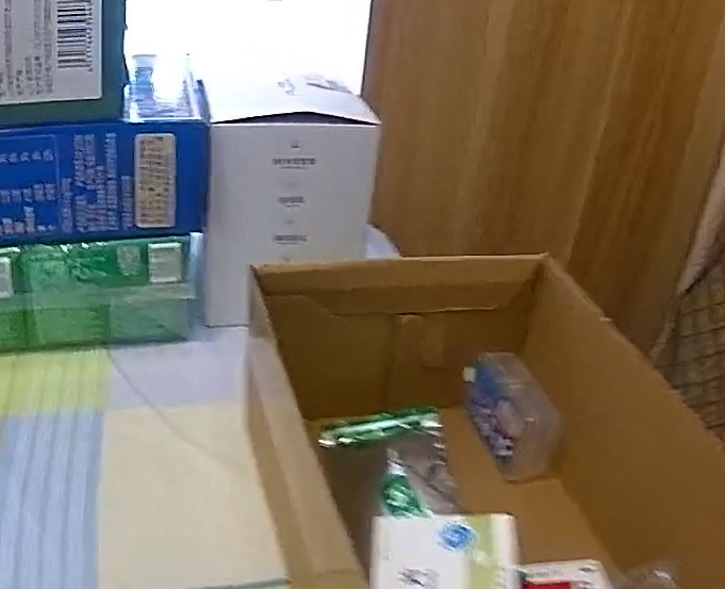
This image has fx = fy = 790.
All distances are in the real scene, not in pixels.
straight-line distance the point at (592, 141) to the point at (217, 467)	61 centimetres
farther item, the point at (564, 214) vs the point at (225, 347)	the point at (564, 214)
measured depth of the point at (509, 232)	93 centimetres
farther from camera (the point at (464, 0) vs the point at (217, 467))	the point at (464, 0)
